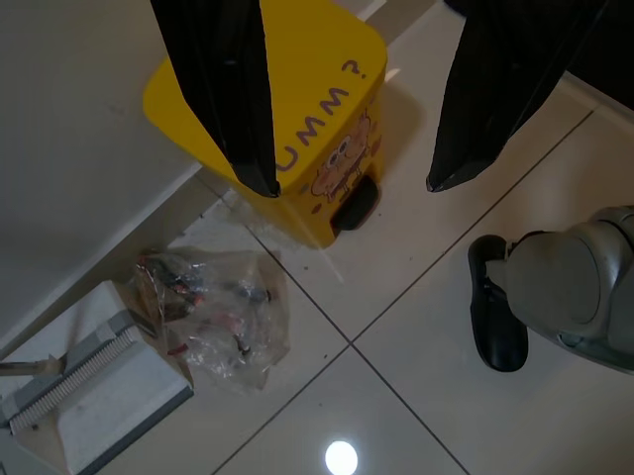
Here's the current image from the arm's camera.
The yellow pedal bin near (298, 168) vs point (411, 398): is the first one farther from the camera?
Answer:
no
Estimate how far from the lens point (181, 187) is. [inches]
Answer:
25.7 inches
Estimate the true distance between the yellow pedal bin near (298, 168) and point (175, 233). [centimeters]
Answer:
40.0 centimeters
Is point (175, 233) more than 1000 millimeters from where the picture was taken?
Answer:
no
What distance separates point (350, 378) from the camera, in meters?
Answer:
0.613 meters
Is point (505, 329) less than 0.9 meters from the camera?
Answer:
yes
